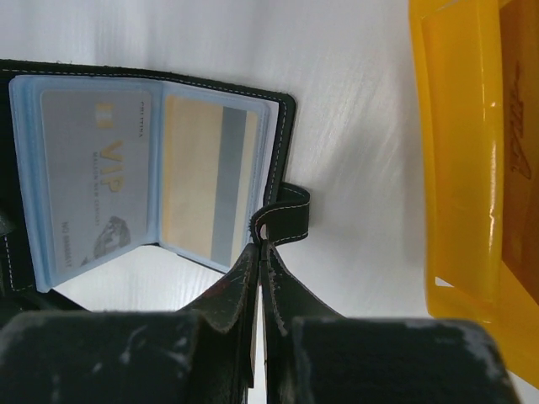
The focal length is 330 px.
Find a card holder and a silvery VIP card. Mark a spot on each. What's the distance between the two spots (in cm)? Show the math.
Card holder: at (124, 159), depth ≈ 16.2 cm
Silvery VIP card: at (96, 130), depth ≈ 14.5 cm
Gap in the image plane ≈ 1.1 cm
Depth gap = 16.2 − 14.5 = 1.7 cm
Distance = √(gap in the image plane² + depth gap²) = √(1.1² + 1.7²) = 2.0 cm
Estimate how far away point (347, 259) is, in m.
0.165
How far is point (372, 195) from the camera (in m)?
0.151
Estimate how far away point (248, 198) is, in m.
0.166
